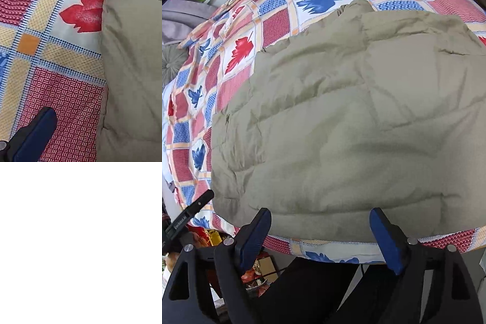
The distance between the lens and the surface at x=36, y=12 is 0.166 m.
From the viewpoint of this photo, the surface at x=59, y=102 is 0.174 m away.
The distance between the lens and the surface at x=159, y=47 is 0.123 m.
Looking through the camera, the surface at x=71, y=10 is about 0.169 m away.
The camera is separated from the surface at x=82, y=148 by 0.173 m.
